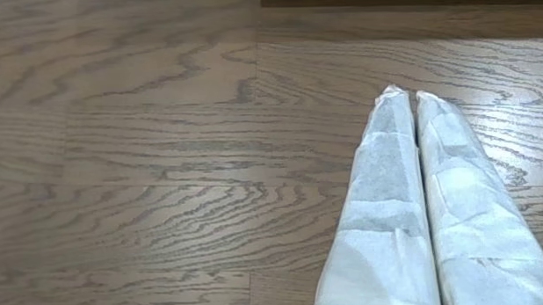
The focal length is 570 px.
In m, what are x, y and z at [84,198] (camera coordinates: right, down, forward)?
(-0.286, 0.071, 0.951)

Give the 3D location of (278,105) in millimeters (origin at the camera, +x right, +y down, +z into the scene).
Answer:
(13, -75, 920)

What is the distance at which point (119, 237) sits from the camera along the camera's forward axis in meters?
0.932

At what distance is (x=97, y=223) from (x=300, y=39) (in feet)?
1.406

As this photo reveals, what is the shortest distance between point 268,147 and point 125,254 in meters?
0.273

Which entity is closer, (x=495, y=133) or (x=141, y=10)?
(x=495, y=133)

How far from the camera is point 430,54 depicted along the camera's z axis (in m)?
0.888

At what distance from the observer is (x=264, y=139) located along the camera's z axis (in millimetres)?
916

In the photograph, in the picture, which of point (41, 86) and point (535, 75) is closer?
point (535, 75)

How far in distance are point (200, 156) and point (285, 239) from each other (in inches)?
7.40

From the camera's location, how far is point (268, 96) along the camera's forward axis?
924 mm

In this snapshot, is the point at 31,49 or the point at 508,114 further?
the point at 31,49

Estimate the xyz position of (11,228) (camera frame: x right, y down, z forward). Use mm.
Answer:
(-397, 118, 964)

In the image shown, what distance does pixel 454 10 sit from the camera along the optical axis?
890 millimetres

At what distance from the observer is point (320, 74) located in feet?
3.001

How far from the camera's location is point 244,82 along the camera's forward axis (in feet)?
3.065

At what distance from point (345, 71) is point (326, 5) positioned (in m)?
0.116

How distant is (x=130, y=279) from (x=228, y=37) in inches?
16.07

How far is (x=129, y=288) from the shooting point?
0.919m

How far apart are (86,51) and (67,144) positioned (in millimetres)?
155

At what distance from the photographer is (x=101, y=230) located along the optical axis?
939 millimetres
